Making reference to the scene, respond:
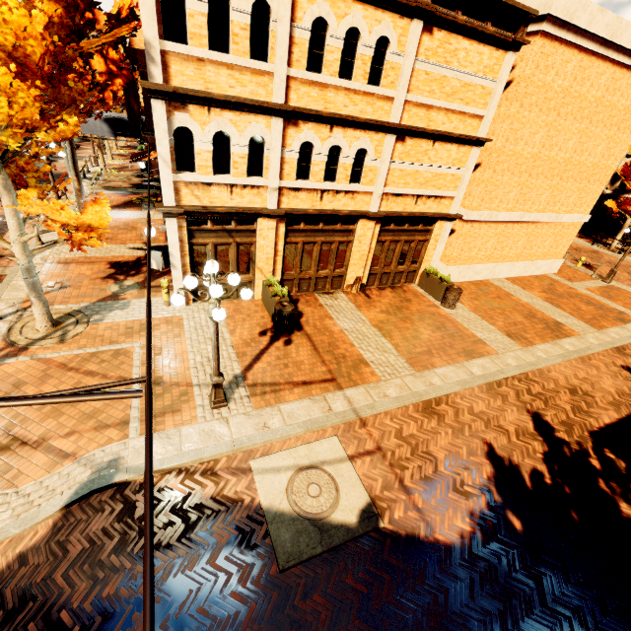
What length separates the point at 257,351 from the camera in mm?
9430

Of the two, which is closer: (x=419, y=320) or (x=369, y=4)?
(x=369, y=4)

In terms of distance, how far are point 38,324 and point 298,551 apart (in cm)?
895

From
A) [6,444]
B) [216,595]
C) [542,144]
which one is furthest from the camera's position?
[542,144]

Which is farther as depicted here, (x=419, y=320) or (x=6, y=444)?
(x=419, y=320)

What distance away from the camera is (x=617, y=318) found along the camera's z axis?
1494 centimetres

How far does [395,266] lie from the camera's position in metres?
14.0

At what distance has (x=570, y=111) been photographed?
12969mm

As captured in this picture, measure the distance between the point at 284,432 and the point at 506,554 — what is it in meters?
4.78

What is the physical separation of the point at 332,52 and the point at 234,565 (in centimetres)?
1184

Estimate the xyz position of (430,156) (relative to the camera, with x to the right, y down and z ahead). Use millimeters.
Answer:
(4181, -5796, 11484)

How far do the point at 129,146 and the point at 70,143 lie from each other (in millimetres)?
26630

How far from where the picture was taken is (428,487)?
22.0 feet

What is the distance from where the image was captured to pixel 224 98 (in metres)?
8.02

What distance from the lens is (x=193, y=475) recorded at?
6246mm

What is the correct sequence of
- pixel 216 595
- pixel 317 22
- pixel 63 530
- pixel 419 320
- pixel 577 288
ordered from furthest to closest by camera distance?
1. pixel 577 288
2. pixel 419 320
3. pixel 317 22
4. pixel 63 530
5. pixel 216 595

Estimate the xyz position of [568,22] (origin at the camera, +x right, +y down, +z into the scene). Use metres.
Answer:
(8.46, -9.81, 10.55)

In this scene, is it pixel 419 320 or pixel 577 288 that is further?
pixel 577 288

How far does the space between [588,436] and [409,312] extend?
21.2ft

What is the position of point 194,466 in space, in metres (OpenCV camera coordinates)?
(-2.45, 3.07, 6.40)

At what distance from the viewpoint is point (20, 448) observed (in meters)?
6.20

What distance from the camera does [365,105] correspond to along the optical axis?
31.6 ft

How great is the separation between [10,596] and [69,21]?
9.81 metres
